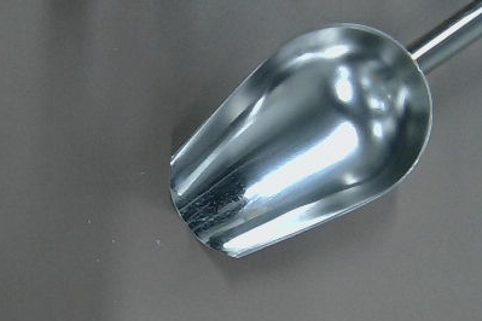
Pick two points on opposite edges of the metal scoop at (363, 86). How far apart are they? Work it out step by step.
Actual size ≈ 8.9 cm
Opposite edges: (335, 26), (405, 175)
Size in the image = √((405 - 335)² + (175 - 26)²) = 165 px
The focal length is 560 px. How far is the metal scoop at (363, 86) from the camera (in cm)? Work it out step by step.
Distance = focal length · actual size / size in the image = 560 · 8.9 / 165 = 30.2 cm
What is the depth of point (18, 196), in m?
0.339
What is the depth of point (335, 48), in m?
0.305
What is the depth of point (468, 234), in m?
0.332
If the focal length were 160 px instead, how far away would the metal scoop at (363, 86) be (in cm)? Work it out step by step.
Distance = focal length · actual size / size in the image = 160 · 8.9 / 165 = 8.6 cm
